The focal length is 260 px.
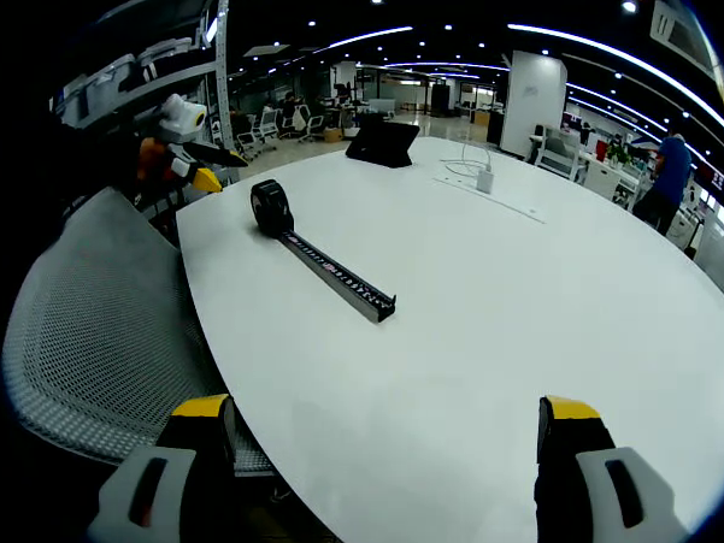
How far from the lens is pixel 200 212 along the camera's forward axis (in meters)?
0.539

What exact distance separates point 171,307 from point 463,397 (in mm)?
367

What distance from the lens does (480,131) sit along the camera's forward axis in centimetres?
490.5

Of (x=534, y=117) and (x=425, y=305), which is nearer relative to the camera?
(x=425, y=305)

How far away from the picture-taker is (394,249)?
0.365 meters

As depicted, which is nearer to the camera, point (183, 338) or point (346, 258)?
point (183, 338)

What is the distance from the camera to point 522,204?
1.663ft

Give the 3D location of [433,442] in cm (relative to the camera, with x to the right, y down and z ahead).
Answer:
(5.4, 13.5, 16.3)

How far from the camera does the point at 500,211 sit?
1.542ft

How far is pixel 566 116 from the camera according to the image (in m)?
3.499

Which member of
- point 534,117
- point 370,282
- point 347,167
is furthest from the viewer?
point 534,117

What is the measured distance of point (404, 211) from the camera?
18.14 inches

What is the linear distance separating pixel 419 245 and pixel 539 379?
24.9 cm

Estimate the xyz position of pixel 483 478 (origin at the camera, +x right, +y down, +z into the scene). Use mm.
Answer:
(91, 160, 131)

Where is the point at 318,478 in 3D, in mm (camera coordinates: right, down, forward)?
(-36, 155, 144)

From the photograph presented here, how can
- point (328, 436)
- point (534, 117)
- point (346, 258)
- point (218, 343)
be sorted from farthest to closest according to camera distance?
point (534, 117) > point (346, 258) > point (218, 343) > point (328, 436)

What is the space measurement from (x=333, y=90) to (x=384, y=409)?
6.686 metres

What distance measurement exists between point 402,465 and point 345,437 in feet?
0.167

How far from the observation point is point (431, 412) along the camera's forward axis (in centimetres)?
18.4

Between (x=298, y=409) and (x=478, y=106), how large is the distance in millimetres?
7040

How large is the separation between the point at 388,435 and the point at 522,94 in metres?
6.393

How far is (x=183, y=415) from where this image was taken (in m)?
0.074
